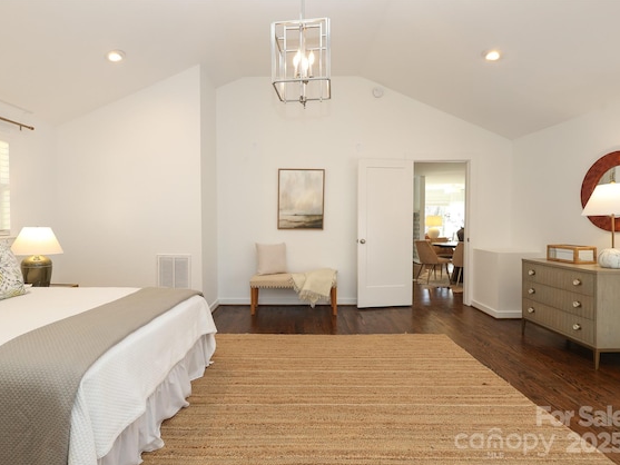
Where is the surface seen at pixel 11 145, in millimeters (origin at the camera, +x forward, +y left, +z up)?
(3527, 3027, 885)

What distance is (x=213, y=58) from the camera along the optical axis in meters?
4.25

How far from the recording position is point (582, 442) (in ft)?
6.44

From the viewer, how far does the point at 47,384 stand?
126cm

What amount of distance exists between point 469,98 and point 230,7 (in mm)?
2947

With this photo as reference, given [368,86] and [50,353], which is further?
[368,86]

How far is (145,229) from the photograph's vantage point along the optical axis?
425 cm

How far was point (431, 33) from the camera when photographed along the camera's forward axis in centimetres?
362

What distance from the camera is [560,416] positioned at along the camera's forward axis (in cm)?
222

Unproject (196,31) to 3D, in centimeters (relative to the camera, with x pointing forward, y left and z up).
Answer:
(366, 117, 206)

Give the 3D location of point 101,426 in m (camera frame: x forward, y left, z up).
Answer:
(1.34, 0.79, -0.74)

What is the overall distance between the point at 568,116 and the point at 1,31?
5.29m

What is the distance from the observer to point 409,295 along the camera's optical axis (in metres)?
5.08

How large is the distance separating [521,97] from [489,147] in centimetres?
117

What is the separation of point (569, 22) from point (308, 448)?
3497 millimetres

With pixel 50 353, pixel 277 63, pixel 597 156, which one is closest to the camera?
pixel 50 353

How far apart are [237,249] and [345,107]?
252 centimetres

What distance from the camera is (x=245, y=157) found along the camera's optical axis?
16.5 ft

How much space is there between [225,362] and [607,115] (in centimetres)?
416

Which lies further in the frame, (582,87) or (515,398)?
(582,87)

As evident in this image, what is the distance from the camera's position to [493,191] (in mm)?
5117

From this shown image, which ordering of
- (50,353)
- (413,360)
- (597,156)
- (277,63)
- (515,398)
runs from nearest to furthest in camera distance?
1. (50,353)
2. (515,398)
3. (413,360)
4. (597,156)
5. (277,63)
